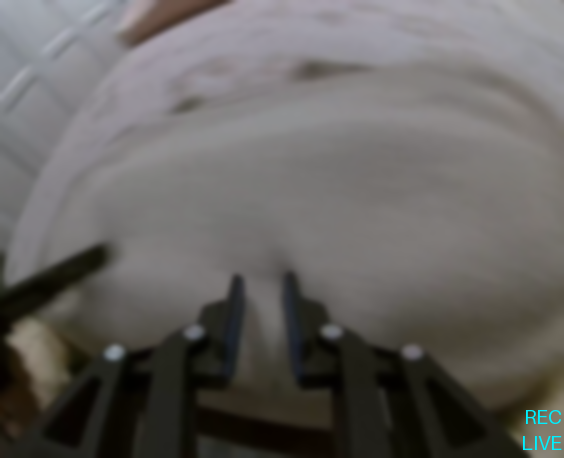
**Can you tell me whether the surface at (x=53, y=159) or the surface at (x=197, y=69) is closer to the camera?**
the surface at (x=197, y=69)

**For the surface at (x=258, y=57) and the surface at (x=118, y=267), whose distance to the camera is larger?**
the surface at (x=258, y=57)

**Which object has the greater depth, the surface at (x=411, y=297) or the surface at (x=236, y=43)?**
the surface at (x=236, y=43)

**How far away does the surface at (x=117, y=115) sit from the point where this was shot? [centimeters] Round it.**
roughly 38 centimeters

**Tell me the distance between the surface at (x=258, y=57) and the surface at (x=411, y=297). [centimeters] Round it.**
roughly 33 centimeters

